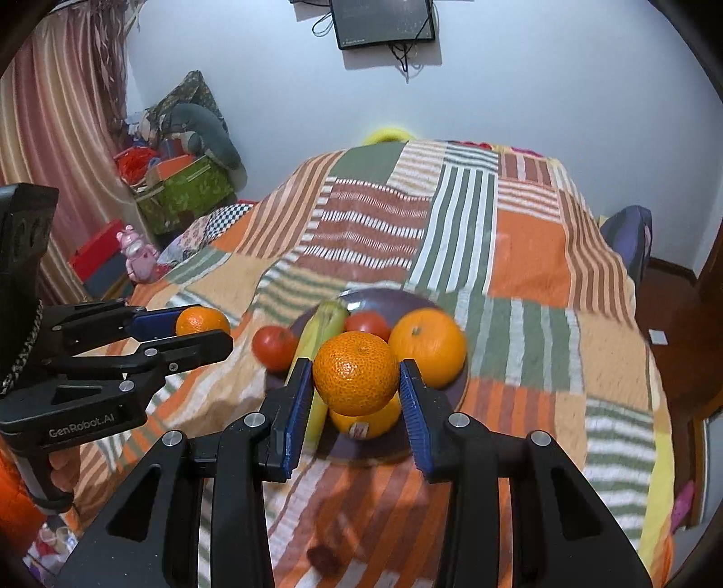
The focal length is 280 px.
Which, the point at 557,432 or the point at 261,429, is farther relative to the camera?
the point at 557,432

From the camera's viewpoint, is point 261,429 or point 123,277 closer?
point 261,429

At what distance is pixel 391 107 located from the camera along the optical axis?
3.278 ft

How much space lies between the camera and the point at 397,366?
112mm

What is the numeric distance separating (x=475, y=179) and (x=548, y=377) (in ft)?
1.20

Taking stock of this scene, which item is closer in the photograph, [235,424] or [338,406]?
[235,424]

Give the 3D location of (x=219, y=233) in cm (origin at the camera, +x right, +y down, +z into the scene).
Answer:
(-44.4, -22.2, 83.6)

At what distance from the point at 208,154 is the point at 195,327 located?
1558 millimetres

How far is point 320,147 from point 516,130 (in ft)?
3.05

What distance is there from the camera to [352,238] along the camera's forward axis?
0.41m

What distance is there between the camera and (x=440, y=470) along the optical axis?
6.2cm

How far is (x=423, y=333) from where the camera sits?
0.21m

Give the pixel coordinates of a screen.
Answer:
(384,20)

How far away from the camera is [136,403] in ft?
0.25

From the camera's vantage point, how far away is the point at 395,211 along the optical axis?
432 millimetres

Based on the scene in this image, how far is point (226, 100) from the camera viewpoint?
111.7cm

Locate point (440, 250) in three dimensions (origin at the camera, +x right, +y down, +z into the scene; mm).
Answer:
(123, -70, 377)

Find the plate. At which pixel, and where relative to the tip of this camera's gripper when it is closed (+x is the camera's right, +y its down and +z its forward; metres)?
(459, 393), offset (0.086, 0.040, 0.078)

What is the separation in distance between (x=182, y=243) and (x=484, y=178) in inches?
39.84
